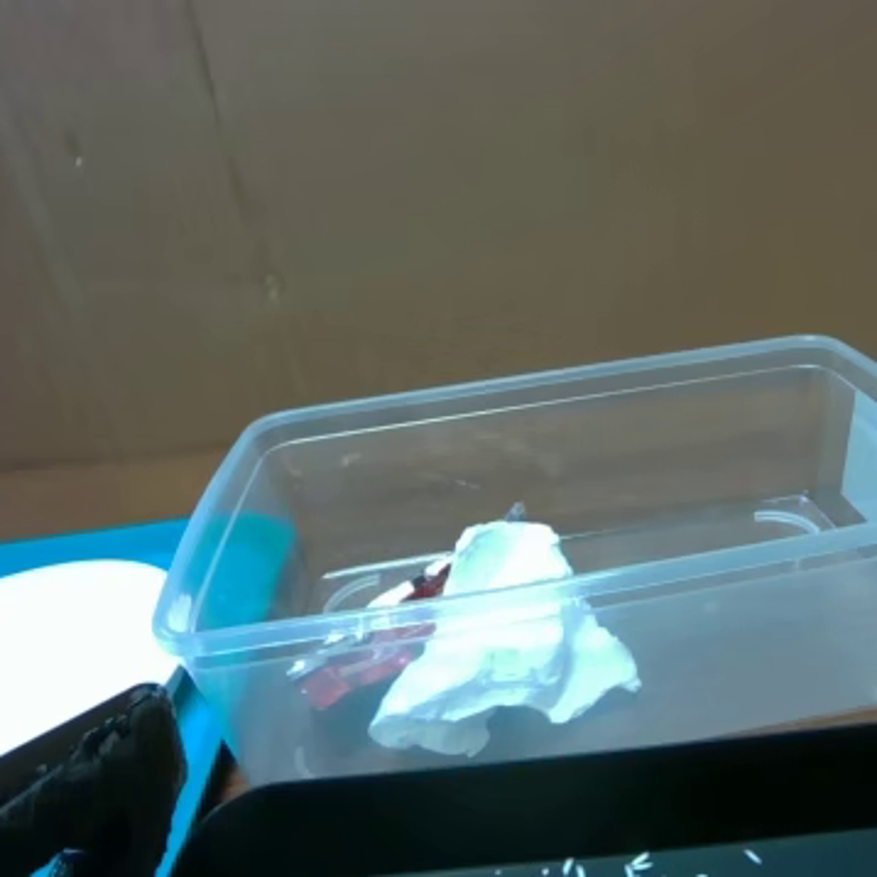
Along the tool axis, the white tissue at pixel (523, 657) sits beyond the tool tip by 15.6 cm.
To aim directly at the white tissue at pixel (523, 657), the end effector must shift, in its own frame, down.
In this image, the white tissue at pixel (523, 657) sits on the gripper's left.
